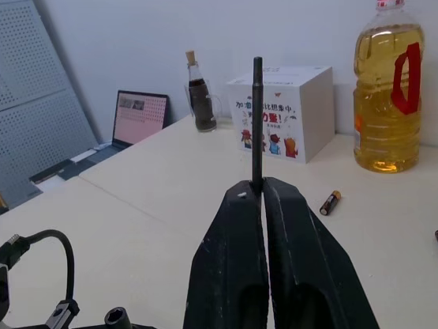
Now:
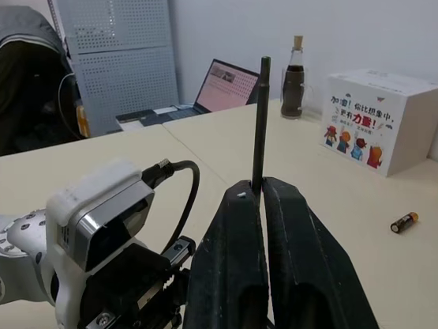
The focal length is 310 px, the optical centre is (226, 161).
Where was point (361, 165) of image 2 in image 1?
[281, 159]
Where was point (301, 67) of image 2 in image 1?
[201, 80]
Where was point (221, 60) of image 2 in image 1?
[126, 90]
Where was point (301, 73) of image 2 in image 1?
[203, 86]
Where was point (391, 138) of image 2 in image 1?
[298, 127]
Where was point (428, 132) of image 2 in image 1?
[329, 111]
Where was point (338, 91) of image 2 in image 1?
[240, 95]
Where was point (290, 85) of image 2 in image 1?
[197, 99]
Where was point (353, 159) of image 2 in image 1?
[273, 155]
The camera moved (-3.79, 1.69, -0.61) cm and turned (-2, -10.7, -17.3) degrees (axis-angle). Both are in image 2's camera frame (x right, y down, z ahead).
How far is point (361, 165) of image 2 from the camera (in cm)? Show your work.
In image 1: (281, 159)
Lens distortion: small
With the camera's turn undone = (281, 159) rotated by (2, 10.7, 17.3) degrees = (342, 174)
Disparity in x = 342 - 361 = -19 px
Pixels from centre = 342 - 226 = 116 px
Depth = (focal length * move right - pixels from centre * move ahead) / disparity = (310 * (-3.79) - 116 * (-0.61)) / (-19) = (-1174.9 - (-70.76)) / (-19) = -1104.14 / (-19) = 58.1 cm
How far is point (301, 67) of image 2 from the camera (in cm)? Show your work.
In image 1: (201, 80)
Lens distortion: small
With the camera's turn undone = (201, 80) rotated by (2, 10.7, 17.3) degrees = (286, 73)
Disparity in x = 286 - 301 = -15 px
Pixels from centre = 286 - 226 = 60 px
Depth = (focal length * move right - pixels from centre * move ahead) / disparity = (310 * (-3.79) - 60 * (-0.61)) / (-15) = (-1174.9 - (-36.6)) / (-15) = -1138.3 / (-15) = 75.9 cm
